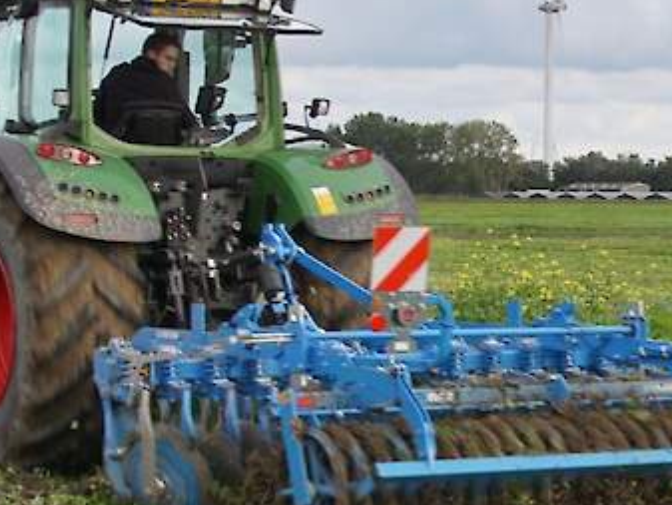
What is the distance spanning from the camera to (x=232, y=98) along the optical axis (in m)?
9.69

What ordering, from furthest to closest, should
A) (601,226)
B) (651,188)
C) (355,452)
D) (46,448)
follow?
(651,188)
(601,226)
(46,448)
(355,452)

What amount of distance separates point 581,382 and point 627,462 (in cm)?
79

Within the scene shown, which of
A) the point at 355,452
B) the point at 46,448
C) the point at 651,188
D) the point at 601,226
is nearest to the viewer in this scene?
the point at 355,452

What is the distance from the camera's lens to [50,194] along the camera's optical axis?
8470mm

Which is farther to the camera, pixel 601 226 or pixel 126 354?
pixel 601 226

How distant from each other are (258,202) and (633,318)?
181cm

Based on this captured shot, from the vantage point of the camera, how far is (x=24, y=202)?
332 inches

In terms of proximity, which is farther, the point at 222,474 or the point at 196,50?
the point at 196,50

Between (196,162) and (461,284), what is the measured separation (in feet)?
19.3

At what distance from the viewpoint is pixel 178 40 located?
376 inches

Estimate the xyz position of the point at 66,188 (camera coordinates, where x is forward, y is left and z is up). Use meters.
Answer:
(8.52, 1.08, 0.25)

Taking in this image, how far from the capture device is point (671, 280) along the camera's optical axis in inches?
782

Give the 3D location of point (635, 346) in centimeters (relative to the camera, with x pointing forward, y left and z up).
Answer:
(877, -127, -40)

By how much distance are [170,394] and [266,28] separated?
221cm

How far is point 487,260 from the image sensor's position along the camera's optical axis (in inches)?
783

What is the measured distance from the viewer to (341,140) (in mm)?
9887

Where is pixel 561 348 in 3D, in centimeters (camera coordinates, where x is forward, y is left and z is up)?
(864, -94, -40)

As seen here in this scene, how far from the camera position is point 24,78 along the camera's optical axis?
957cm

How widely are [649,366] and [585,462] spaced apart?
1.32m

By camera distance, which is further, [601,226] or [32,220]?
[601,226]

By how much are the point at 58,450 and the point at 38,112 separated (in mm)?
1602

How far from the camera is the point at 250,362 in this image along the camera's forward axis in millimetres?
8006
